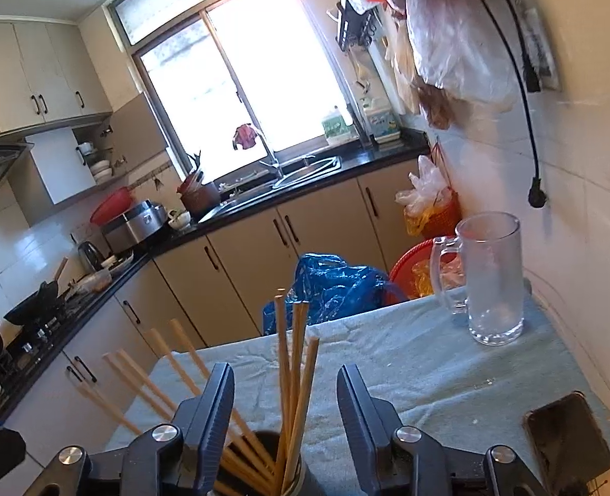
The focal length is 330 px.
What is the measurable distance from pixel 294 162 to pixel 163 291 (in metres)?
1.020

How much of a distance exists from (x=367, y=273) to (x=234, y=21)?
70.54 inches

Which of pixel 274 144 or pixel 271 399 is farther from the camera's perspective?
pixel 274 144

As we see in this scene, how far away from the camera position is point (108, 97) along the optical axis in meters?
1.727

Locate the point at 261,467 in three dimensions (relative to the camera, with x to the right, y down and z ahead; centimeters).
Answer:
(-3.6, 18.8, 23.0)

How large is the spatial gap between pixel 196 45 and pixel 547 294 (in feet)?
7.097

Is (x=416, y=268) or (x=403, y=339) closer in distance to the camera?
(x=403, y=339)

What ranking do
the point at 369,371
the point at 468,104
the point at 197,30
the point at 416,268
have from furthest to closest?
the point at 197,30 → the point at 416,268 → the point at 468,104 → the point at 369,371

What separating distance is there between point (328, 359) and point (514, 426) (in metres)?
0.282

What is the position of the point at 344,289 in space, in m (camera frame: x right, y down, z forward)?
(0.086, 0.091, 0.705)

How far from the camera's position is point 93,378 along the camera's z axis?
962 mm

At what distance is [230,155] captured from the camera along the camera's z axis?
6.411ft

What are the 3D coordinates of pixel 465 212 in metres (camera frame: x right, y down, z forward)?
(0.558, -0.136, 1.028)

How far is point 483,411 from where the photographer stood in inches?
10.90

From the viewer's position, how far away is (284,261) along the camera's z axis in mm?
1496

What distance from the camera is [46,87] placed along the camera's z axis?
119.6 cm

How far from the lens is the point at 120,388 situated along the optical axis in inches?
42.31

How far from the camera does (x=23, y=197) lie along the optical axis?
4.077 feet

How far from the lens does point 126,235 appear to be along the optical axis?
1.489 metres

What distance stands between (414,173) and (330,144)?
2.219 feet

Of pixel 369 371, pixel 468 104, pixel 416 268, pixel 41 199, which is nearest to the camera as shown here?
pixel 369 371

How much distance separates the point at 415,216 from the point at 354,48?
3.138 feet

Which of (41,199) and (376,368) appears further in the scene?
(41,199)
